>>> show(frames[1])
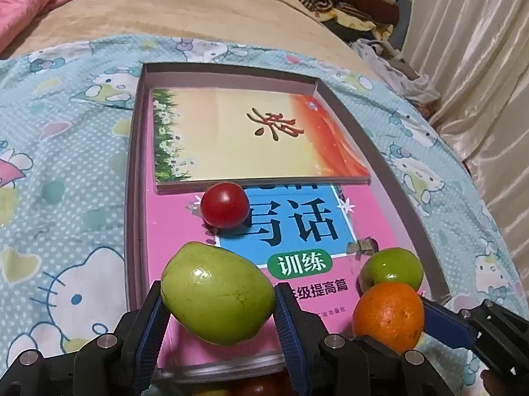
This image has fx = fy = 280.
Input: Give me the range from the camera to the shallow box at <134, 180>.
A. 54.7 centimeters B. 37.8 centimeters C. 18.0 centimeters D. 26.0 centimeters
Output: C
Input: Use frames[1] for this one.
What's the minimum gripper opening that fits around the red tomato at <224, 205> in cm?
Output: 3.2 centimeters.
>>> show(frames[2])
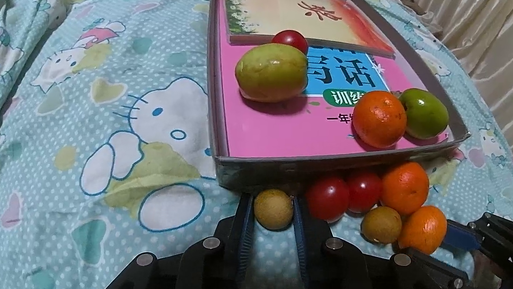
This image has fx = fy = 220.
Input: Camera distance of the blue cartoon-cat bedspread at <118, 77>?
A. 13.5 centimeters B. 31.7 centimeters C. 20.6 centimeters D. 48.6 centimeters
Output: A
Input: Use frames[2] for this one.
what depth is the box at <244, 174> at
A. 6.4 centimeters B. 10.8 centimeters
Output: B
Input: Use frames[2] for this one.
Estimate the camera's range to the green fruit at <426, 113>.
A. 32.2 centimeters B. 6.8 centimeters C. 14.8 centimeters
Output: C
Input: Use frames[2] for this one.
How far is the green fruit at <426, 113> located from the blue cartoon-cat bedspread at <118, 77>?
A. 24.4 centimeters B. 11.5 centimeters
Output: A
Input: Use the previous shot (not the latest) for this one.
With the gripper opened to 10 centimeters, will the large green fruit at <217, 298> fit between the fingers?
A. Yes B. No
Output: A
